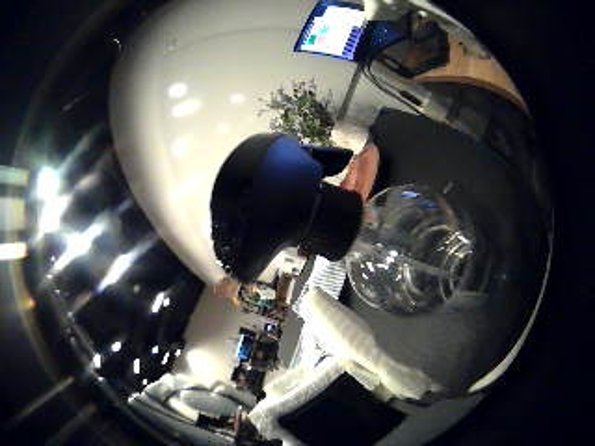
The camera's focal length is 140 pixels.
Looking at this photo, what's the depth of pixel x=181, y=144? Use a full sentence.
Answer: The distance from the camera to pixel x=181, y=144 is 0.882 m.
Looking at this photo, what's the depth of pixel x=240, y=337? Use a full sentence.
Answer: The distance from the camera to pixel x=240, y=337 is 3.607 m.
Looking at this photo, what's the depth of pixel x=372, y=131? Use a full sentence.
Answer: The distance from the camera to pixel x=372, y=131 is 0.486 m.
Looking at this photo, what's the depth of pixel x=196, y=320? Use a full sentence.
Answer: The distance from the camera to pixel x=196, y=320 is 3.923 m.
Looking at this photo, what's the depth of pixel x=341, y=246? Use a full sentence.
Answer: The distance from the camera to pixel x=341, y=246 is 0.050 m.
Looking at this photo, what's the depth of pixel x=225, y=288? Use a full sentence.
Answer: The distance from the camera to pixel x=225, y=288 is 2.252 m.
